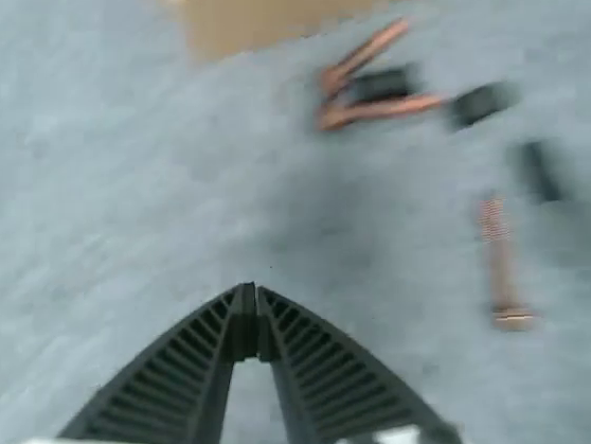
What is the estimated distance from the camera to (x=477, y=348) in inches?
10.05

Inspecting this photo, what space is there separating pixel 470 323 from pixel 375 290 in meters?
0.053

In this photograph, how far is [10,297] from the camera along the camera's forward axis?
9.33 inches

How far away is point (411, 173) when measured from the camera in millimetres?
275

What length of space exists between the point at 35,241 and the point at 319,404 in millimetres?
211

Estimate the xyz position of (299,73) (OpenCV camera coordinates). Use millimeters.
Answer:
(2, -88, 285)

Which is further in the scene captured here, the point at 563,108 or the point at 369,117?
the point at 563,108

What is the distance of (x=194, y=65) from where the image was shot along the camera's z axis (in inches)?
10.95

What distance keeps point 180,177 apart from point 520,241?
193 millimetres

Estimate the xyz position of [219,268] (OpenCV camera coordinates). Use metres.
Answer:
(-0.040, 0.025, 0.251)

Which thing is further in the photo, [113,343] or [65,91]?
[65,91]

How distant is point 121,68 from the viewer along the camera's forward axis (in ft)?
0.897

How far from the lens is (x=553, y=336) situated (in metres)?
0.261

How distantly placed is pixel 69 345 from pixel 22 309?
30mm

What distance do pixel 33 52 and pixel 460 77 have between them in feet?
0.826

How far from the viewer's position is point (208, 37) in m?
0.250

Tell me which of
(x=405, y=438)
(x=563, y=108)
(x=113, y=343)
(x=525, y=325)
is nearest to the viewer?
(x=405, y=438)

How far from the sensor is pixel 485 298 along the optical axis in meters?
0.262

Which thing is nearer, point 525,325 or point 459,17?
point 525,325

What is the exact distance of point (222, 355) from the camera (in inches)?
4.17

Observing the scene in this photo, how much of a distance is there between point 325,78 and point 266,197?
7.5 centimetres

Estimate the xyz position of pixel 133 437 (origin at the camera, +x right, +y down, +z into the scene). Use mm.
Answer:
(-27, 36, 80)

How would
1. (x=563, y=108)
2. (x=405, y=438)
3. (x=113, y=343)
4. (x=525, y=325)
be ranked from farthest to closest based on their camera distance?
(x=563, y=108), (x=525, y=325), (x=113, y=343), (x=405, y=438)
